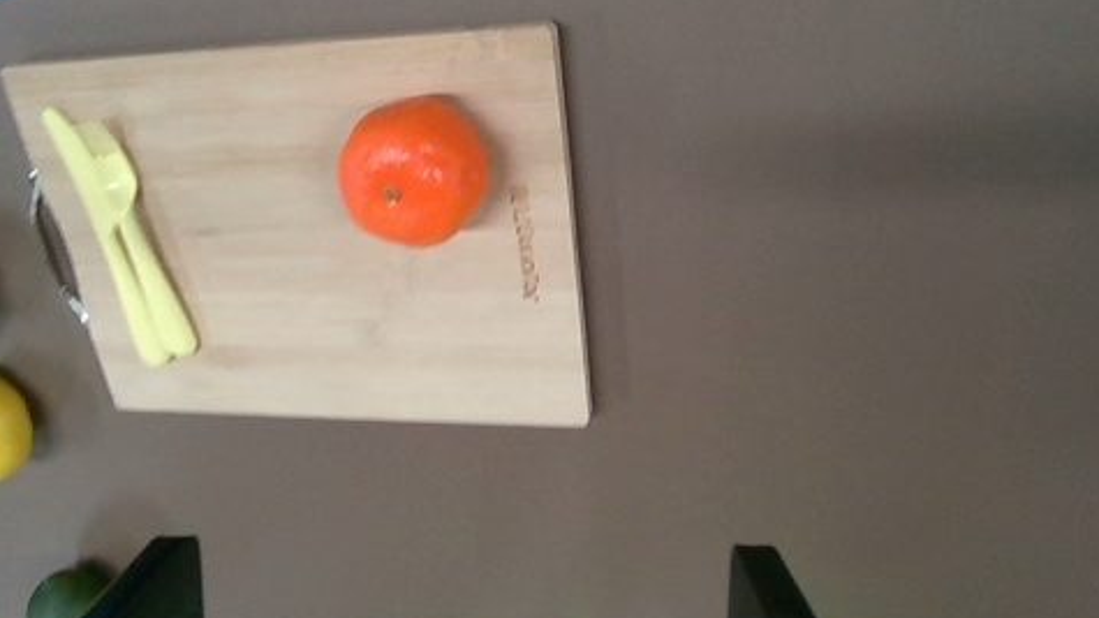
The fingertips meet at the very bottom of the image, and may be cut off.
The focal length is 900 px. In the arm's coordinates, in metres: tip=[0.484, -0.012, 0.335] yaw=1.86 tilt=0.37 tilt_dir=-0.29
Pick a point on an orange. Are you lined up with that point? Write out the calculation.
Orange: pixel (415, 163)
Going straight down, the gripper lands at: (636, 123)
Gap right in the image ≈ -0.100 m
Gap up in the image ≈ -0.006 m
Image right, in the arm's axes = (cos(yaw), sin(yaw)) = (cos(1.86), sin(1.86)) = (-0.285, 0.958)
Image up, in the arm's axes = (-sin(yaw), cos(yaw)) = (-0.958, -0.285)
Move = gap right * image right + gap up * image up = -0.100 * (-0.285, 0.958) + (-0.006) * (-0.958, -0.285) = (0.034, -0.094) m
New position = tip + move = (0.484, -0.012) + (0.034, -0.094) = (0.518, -0.106) m
Length of the move = sqrt(0.034^2 + (-0.094)^2) = 0.100 m
Lined up (within 0.02 m)? 0.100 >= 0.02, so no
